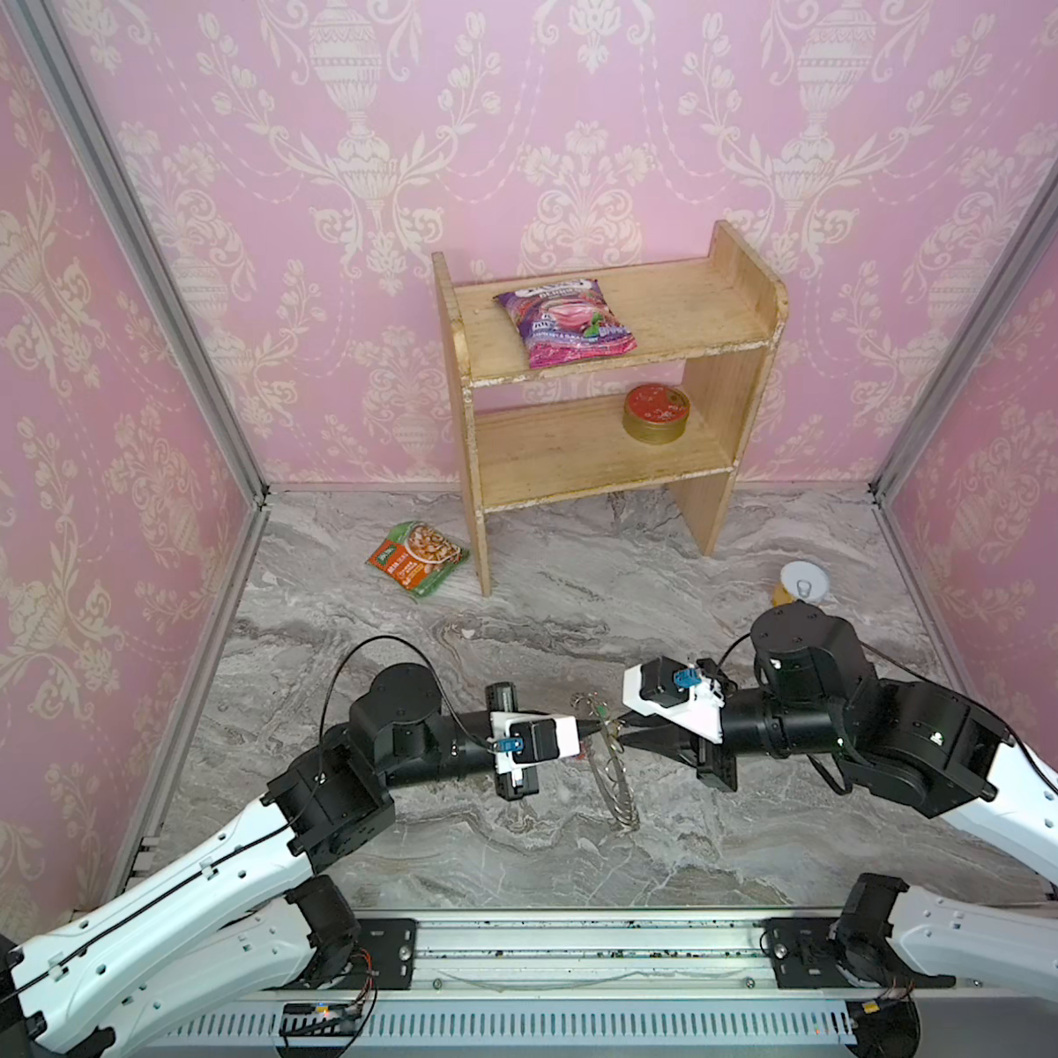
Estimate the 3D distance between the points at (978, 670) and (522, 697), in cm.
70.5
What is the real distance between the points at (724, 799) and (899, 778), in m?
0.454
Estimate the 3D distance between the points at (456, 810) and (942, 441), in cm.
99.0
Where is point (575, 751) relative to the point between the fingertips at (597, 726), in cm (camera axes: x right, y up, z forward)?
-2.7, 0.9, -10.7
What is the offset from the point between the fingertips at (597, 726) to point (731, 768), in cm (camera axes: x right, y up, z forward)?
11.2, -2.2, -5.5
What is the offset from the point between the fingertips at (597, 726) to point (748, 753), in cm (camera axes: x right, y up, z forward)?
11.8, -0.1, -8.1
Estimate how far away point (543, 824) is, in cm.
84.4
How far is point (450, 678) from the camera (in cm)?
97.9
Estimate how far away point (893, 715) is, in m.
0.475
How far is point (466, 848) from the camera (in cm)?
82.6
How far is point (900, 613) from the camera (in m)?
1.055
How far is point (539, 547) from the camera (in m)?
1.148
